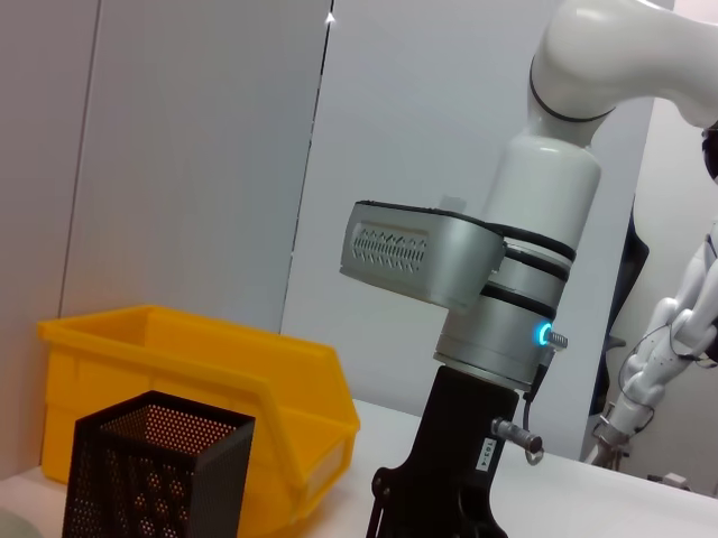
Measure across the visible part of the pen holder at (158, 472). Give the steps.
True size ~ 9.6 cm
Edges: (71, 460), (245, 480)
Size in the image = sqrt((245 - 71)**2 + (480 - 460)**2) = 175 px
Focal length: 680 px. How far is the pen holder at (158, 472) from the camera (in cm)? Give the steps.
Distance = focal length * true size / size in the image = 680 * 9.6 / 175 = 37.3 cm
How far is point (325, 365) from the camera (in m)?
0.570
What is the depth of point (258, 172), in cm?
77.7
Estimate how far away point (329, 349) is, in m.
0.577
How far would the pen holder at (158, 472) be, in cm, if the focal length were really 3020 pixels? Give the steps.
Distance = focal length * true size / size in the image = 3020 * 9.6 / 175 = 165.7 cm
